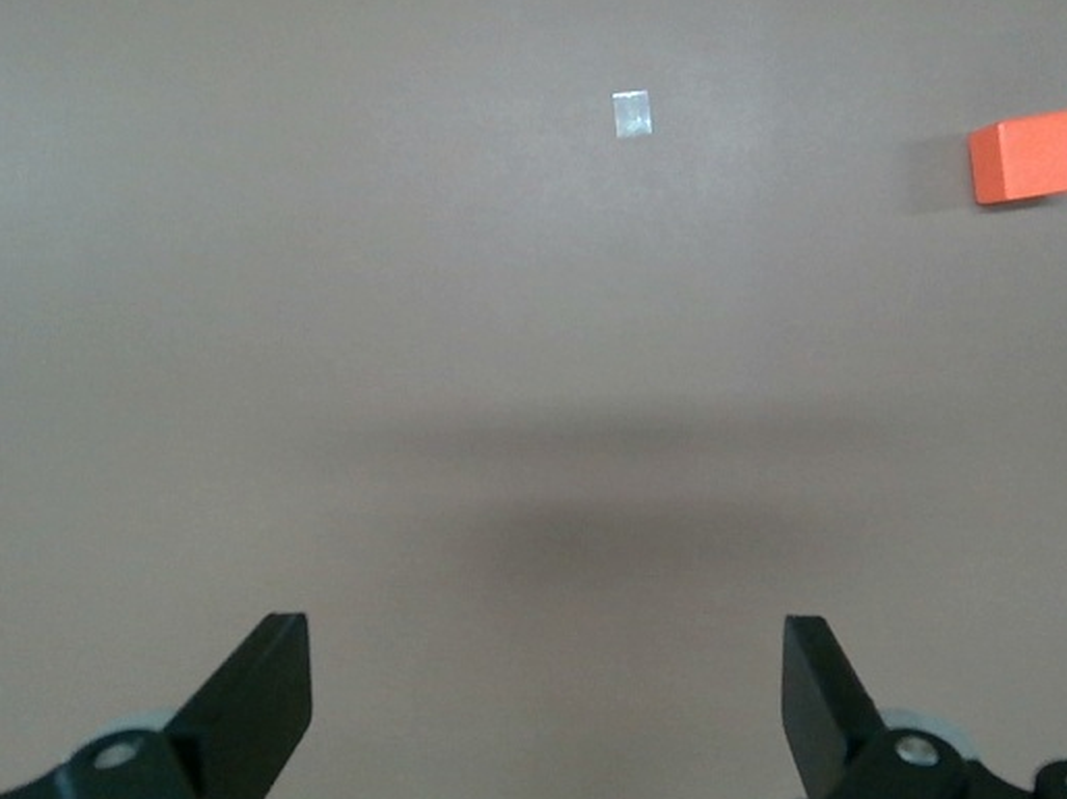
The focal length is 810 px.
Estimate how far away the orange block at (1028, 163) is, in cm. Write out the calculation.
Actual size ≈ 4.8 cm
Opposite edges: (1021, 119), (1033, 195)
Apparent size = √((1033 − 1021)² + (195 − 119)²) = 77 px
Depth = focal length × actual size ÷ apparent size = 810 × 4.8 ÷ 77 = 50.5 cm
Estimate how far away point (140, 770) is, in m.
0.100
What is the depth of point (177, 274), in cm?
58.0
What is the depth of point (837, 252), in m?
0.554
